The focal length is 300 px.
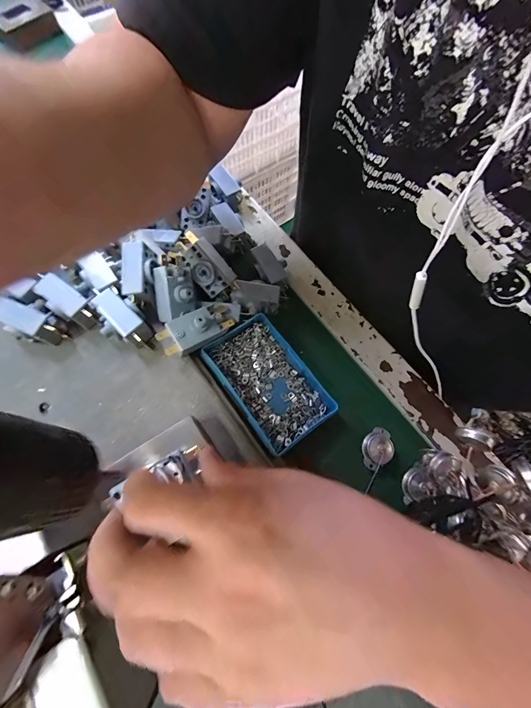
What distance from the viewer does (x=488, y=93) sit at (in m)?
0.15

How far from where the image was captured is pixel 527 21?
12.4cm

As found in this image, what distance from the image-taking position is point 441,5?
0.450ft

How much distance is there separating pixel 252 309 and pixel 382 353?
5.39 inches

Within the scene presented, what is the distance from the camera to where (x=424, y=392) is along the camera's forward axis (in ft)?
0.94

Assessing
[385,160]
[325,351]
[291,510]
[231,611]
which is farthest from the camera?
[325,351]

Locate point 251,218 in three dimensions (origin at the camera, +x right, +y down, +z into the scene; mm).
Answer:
(-16, -159, 352)

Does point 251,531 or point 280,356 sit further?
point 280,356

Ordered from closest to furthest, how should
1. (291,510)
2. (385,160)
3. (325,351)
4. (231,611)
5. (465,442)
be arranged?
(231,611), (291,510), (385,160), (465,442), (325,351)

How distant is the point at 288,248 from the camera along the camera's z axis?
0.34m

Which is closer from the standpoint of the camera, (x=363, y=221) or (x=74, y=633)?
(x=74, y=633)

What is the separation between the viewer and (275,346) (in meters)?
0.29

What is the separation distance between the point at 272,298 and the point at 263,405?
0.10 meters

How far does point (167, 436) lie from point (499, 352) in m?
0.26

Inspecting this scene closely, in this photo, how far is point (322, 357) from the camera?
0.49 m

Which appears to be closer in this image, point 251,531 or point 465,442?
point 251,531

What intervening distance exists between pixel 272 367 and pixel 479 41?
0.23 metres

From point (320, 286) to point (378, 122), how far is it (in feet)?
0.52

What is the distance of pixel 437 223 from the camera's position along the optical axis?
0.21m

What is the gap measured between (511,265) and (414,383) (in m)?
0.14

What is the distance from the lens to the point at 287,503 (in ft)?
0.43

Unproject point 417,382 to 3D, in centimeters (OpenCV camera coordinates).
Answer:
(14.7, 2.7, 29.0)

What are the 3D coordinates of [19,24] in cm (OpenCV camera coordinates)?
(-35.0, -47.0, 42.9)
